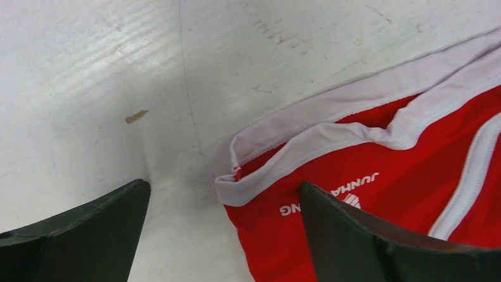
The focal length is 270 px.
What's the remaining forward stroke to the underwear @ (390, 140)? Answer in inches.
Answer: 0.8
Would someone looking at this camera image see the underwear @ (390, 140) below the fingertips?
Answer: no
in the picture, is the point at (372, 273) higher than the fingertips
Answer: no
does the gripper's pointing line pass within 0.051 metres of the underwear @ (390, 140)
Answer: no
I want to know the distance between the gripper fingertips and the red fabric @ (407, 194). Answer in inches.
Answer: 4.5
